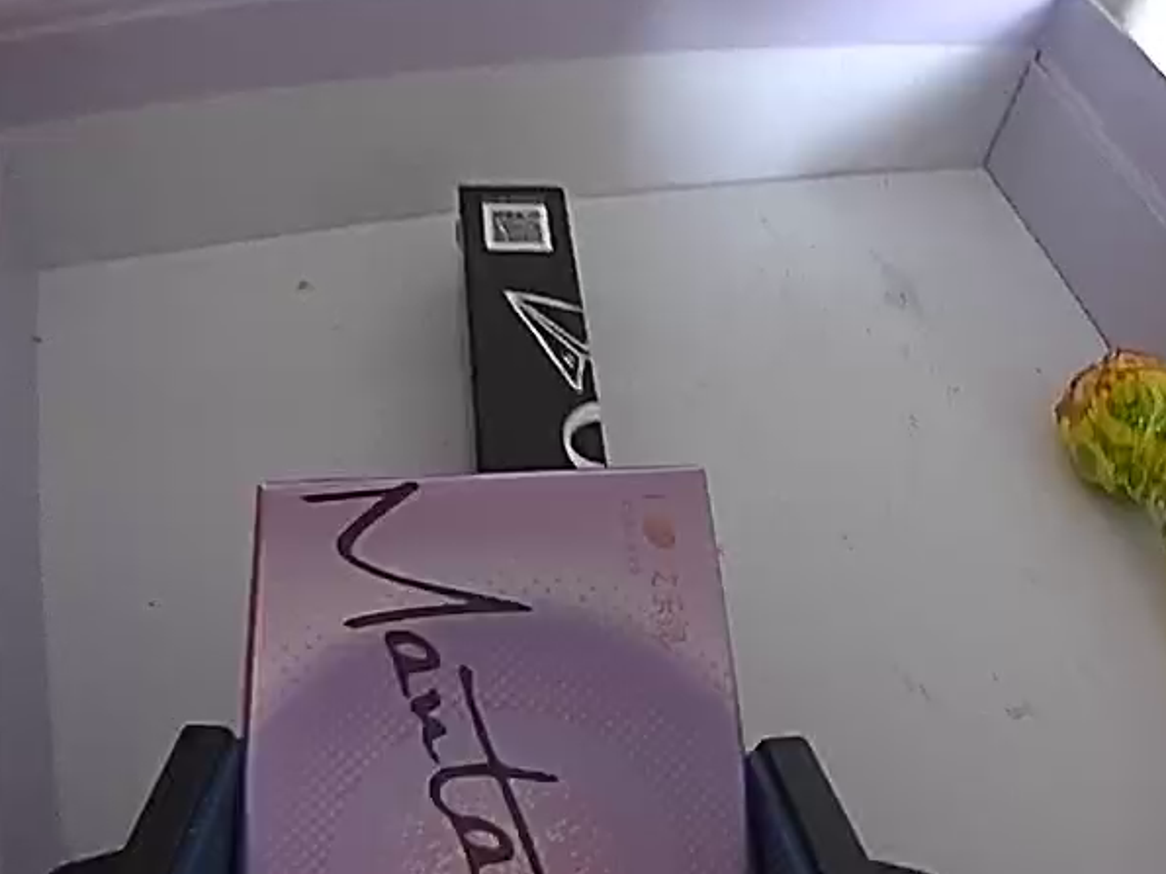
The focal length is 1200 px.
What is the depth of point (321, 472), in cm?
19.8
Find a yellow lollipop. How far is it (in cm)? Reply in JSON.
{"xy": [1135, 425], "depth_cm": 19.1}
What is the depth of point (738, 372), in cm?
21.7
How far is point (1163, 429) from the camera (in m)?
0.190
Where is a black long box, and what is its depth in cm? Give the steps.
Position in the image: (527, 335)
Edge pixels: (465, 332), (586, 322)
Apparent size = √((586 - 465)² + (332 - 322)²) = 121 px
True size ≈ 1.9 cm
Depth = focal length · true size / apparent size = 1200 · 1.9 / 121 = 18.8 cm
